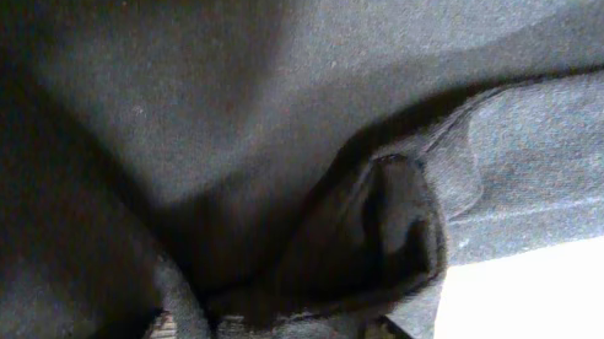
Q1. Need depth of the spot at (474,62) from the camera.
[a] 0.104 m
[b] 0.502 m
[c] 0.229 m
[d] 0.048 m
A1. a

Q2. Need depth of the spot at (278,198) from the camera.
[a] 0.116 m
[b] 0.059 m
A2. a

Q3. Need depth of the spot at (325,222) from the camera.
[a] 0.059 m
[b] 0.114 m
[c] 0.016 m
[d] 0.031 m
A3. b

